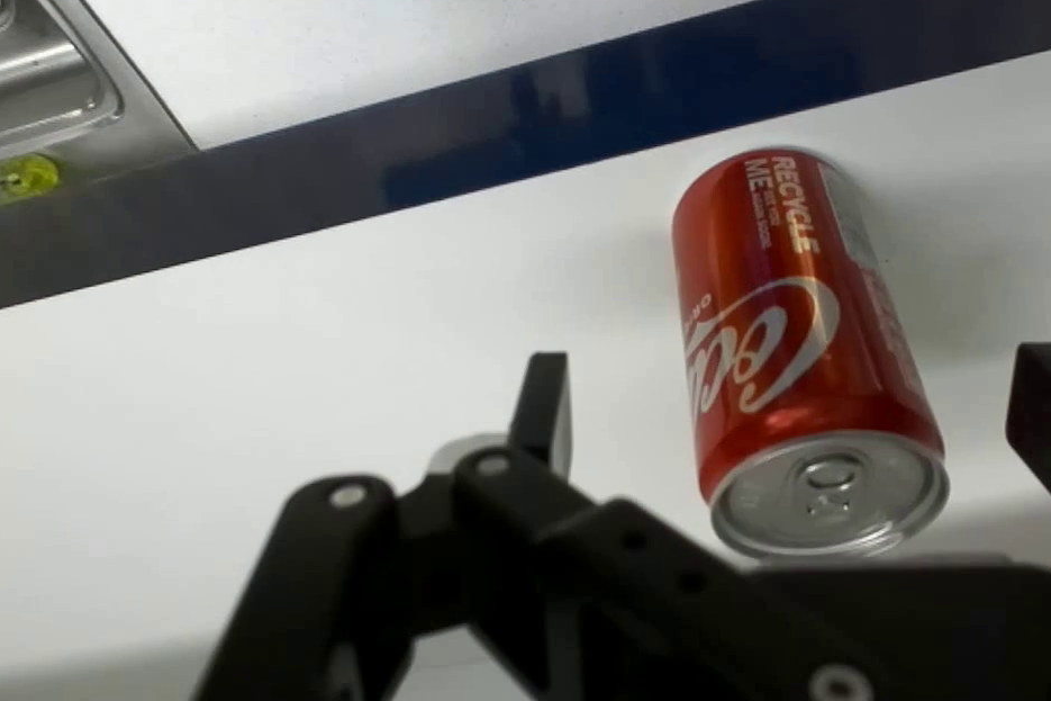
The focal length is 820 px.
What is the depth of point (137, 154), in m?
1.007
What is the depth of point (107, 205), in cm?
30.2
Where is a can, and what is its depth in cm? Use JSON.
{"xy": [815, 429], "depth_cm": 17.6}
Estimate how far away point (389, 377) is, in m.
0.299
